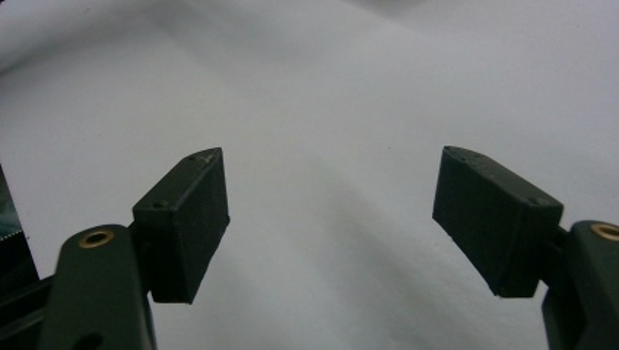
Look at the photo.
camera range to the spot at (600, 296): 0.052 metres.
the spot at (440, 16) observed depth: 0.234 metres.
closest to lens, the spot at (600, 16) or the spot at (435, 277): The spot at (435, 277).
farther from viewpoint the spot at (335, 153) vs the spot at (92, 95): The spot at (92, 95).
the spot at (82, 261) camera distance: 0.061 metres.
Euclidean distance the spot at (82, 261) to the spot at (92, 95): 0.259 metres.
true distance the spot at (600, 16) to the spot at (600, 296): 0.237 metres.
